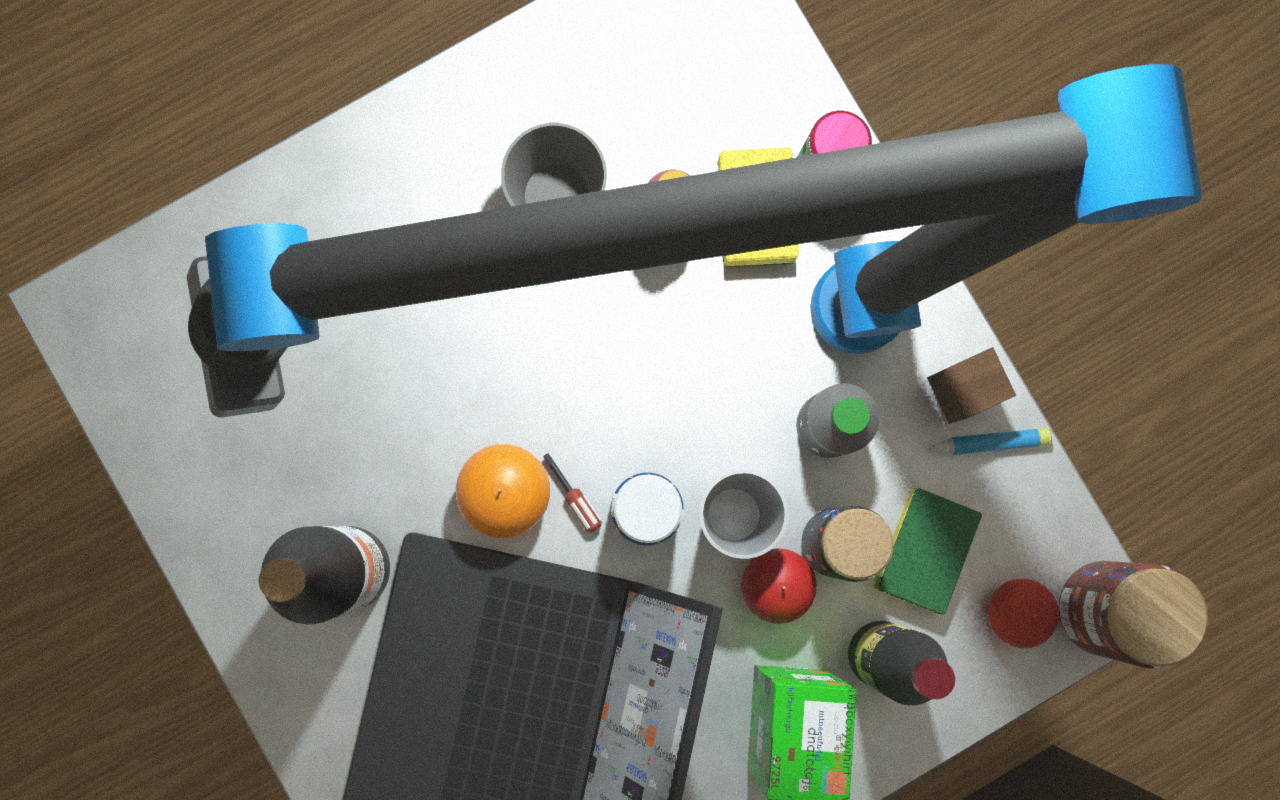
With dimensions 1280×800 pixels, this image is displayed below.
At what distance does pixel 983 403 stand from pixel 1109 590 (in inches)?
7.47

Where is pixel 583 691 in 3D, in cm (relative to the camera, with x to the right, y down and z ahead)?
(-5.0, 25.8, 139.9)

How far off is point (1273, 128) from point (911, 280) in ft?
4.764

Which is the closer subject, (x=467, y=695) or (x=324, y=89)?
(x=467, y=695)

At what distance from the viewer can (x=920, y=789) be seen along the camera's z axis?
7.528ft

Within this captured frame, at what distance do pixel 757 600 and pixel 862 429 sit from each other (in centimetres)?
18.1

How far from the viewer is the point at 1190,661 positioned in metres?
2.319

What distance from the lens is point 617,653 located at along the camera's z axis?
4.561ft

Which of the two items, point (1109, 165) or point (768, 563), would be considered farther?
point (768, 563)

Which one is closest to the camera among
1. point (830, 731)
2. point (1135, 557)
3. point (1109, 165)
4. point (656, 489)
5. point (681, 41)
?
point (1109, 165)

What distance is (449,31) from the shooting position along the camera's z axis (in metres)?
2.365

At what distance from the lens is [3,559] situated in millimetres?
2287

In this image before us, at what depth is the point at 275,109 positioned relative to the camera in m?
2.349

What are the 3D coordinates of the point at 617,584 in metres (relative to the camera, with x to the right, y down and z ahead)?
(-0.020, 0.164, 1.408)

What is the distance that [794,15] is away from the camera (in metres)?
1.465

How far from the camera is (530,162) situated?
1.416m

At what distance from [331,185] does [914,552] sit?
621 millimetres
